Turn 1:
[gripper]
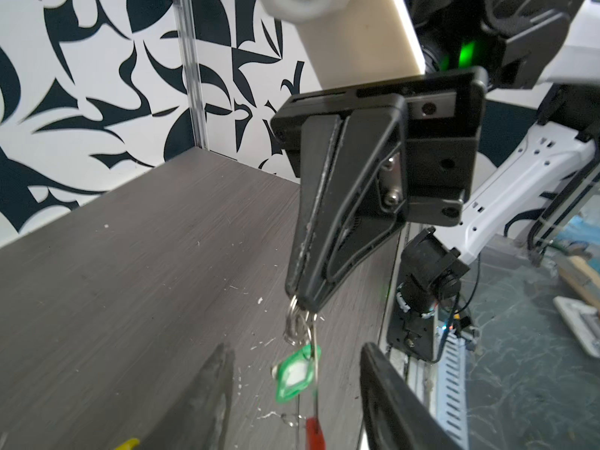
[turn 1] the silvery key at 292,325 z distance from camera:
98 mm.
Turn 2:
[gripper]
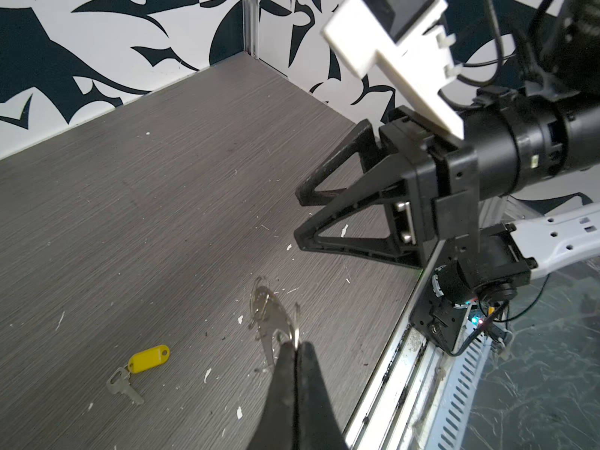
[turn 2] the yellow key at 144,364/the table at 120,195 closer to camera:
The yellow key.
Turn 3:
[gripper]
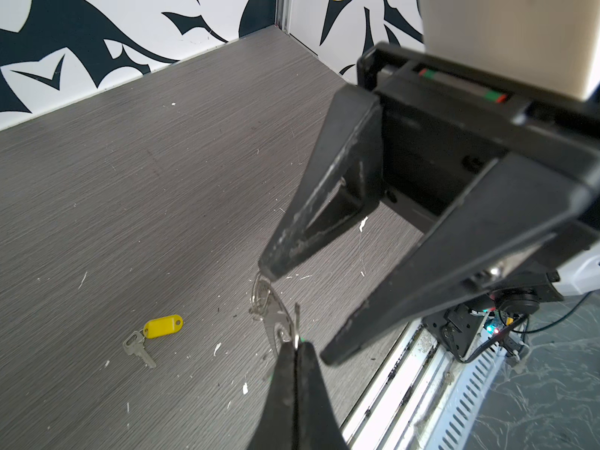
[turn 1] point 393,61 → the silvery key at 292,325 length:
112 mm.
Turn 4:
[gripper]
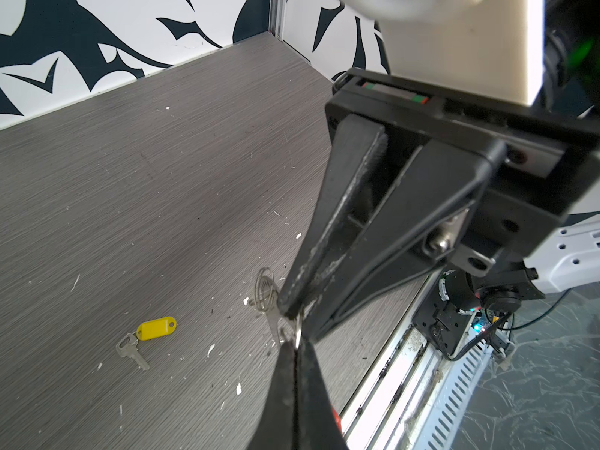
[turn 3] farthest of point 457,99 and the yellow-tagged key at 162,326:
The yellow-tagged key at 162,326.
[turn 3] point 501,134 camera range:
76 mm.
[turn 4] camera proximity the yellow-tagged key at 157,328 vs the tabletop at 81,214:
The yellow-tagged key.
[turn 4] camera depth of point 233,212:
449 mm.
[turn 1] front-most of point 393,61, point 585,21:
Point 393,61.
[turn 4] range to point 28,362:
310 mm.
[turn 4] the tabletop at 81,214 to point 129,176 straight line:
93 mm.
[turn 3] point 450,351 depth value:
392 mm.
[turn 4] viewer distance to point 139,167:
455 mm.
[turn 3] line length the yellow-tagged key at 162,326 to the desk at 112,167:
288 mm.
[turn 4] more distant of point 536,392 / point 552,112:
Point 536,392.
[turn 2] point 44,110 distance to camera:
480 mm.
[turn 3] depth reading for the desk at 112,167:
440 mm.
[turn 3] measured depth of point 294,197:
101 mm.
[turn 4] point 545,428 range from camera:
380 mm.
